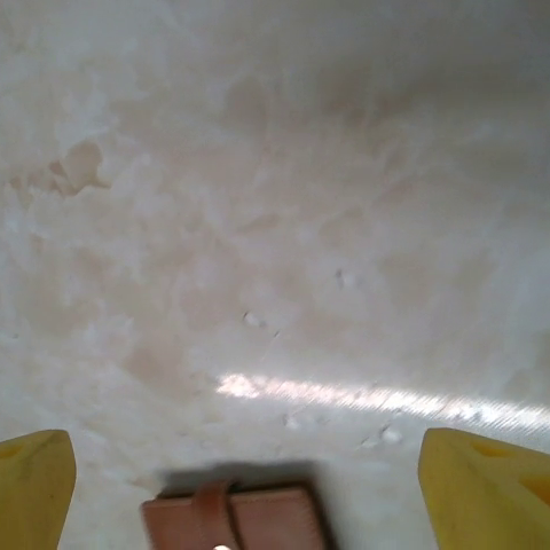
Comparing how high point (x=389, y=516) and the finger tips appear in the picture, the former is lower.
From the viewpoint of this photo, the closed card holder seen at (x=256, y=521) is 9 in away.
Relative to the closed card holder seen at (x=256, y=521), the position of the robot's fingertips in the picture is higher.
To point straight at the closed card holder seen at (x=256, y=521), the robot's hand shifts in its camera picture down.
